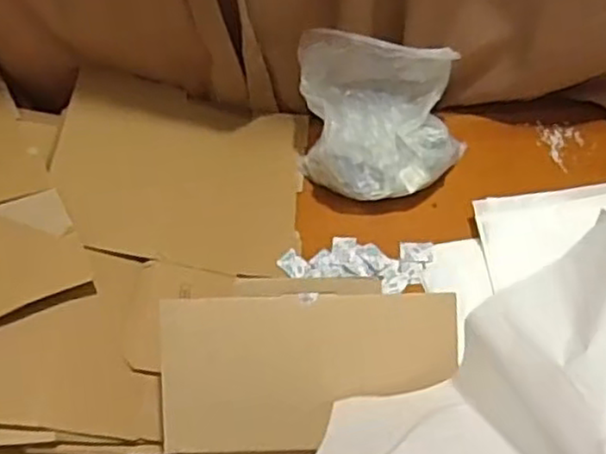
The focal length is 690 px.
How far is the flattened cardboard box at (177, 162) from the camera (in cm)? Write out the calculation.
Edge pixels: (54, 149), (297, 202)
Actual size ≈ 31.7 cm
Size in the image = √((297 - 54)² + (202 - 149)²) = 249 px
Distance = focal length × actual size / size in the image = 690 × 31.7 / 249 = 87.8 cm
